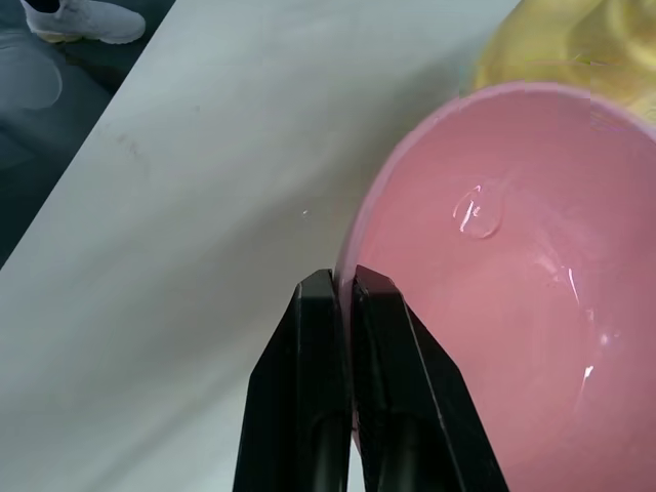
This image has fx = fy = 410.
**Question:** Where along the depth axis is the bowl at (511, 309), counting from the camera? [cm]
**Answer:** 14.9 centimetres

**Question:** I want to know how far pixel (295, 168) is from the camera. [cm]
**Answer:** 27.9 centimetres

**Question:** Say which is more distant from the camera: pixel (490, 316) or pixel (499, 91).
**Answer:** pixel (490, 316)

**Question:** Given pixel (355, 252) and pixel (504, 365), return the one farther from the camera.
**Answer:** pixel (504, 365)

